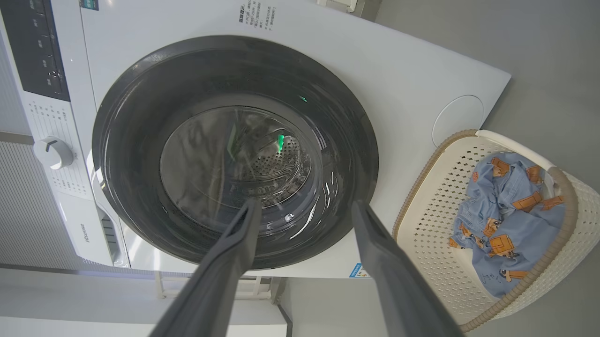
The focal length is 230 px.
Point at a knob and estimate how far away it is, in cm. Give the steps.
Location: (53, 152)
Edge pixels: (48, 136), (58, 169)
Apparent size = sqrt((58 - 48)**2 + (169 - 136)**2) = 34 px
Actual size ~ 5.3 cm
Depth = focal length * actual size / apparent size = 230 * 5.3 / 34 = 35.9 cm
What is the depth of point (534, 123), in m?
0.36
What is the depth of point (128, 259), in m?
0.49
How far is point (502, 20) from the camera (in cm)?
42.7
